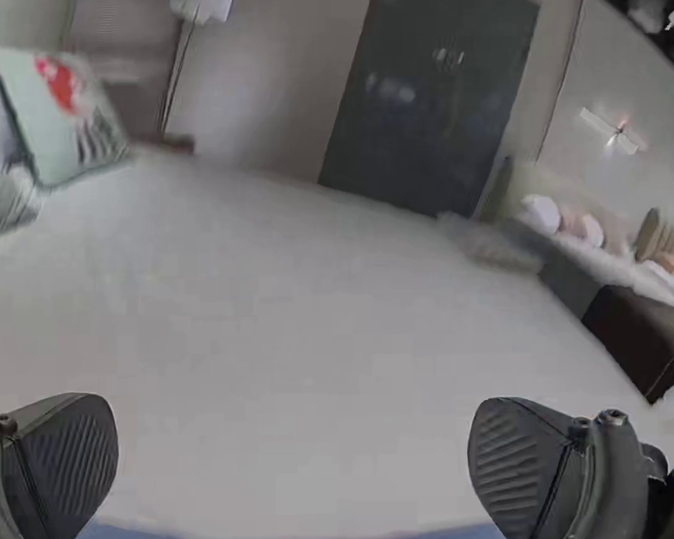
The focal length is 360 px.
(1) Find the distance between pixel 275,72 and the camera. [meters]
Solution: 2.388 meters.
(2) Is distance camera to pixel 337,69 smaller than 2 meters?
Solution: No.
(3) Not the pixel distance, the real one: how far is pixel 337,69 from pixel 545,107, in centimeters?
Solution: 192.7 centimeters.
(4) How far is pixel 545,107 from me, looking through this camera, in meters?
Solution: 2.660 meters.
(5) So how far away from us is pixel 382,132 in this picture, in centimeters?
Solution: 268.9 centimeters.
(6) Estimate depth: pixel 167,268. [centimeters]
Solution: 55.1 centimeters.
